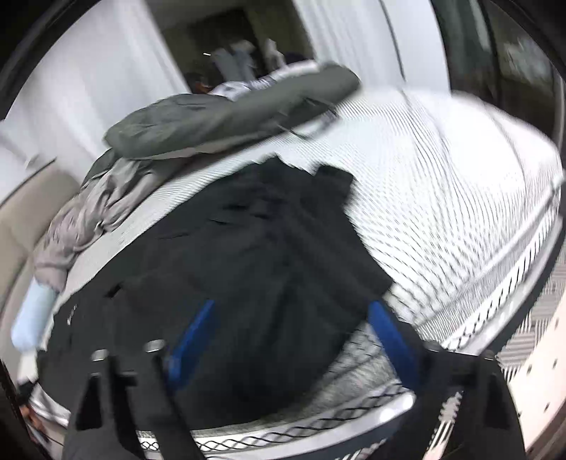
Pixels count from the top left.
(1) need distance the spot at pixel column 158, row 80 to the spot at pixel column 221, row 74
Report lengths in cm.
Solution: 198.7
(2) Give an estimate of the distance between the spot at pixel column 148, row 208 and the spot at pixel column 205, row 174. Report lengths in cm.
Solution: 23.8
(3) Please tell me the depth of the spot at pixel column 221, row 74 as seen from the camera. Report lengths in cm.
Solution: 272.5
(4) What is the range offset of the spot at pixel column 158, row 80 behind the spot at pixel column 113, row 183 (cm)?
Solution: 66.1
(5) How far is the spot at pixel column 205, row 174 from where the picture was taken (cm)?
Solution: 56.8
